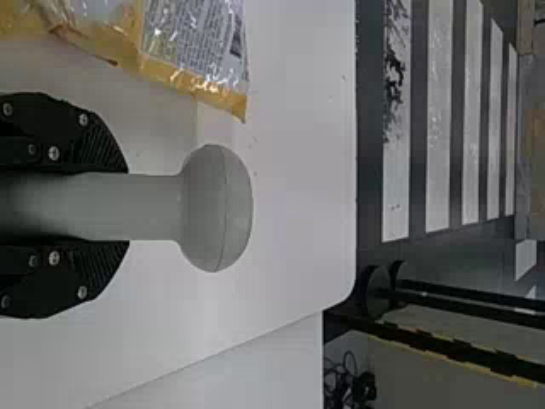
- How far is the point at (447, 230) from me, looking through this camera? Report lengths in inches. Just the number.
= 130
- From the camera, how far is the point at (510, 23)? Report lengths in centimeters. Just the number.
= 493
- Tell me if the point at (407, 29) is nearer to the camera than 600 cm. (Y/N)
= Y
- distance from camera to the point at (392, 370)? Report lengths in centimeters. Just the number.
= 214
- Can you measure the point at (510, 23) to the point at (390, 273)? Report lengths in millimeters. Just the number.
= 4342
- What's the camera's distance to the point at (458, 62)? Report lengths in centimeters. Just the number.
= 340
